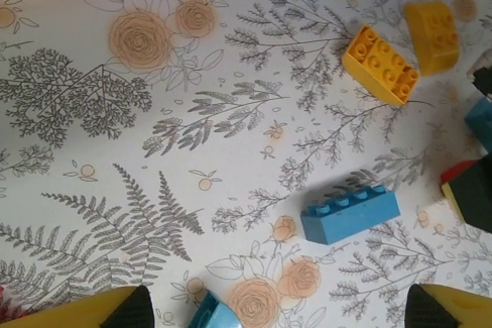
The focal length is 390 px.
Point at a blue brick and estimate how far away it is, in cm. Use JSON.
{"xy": [349, 213], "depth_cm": 26.8}
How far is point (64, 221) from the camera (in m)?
0.23
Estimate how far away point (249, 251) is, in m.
0.27
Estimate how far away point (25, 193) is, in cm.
22.7
